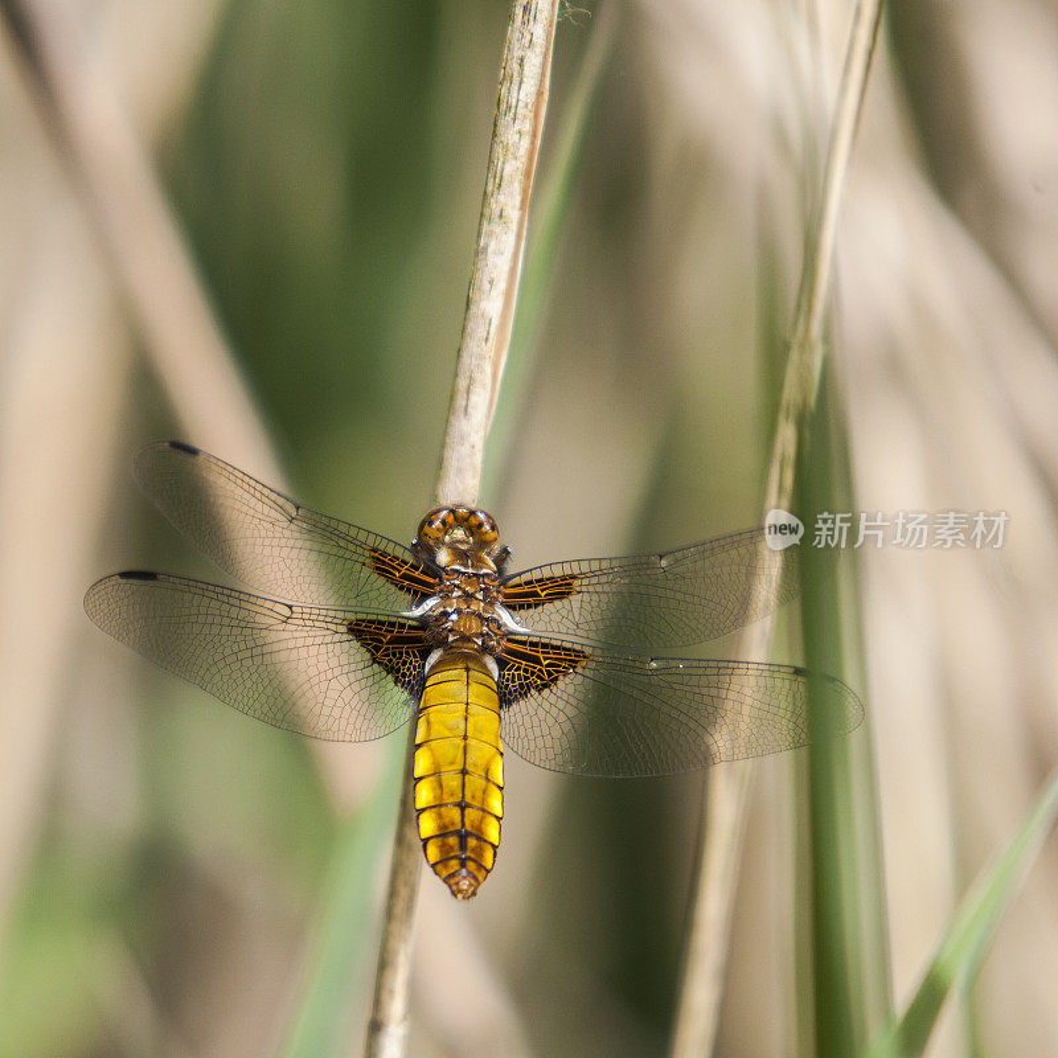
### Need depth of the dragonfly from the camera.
9.4 cm

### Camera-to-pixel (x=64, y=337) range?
10.9 cm

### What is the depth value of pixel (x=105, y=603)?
9.0 cm

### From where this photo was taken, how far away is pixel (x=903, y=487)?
11.2 cm

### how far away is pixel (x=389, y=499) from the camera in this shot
11.9 cm

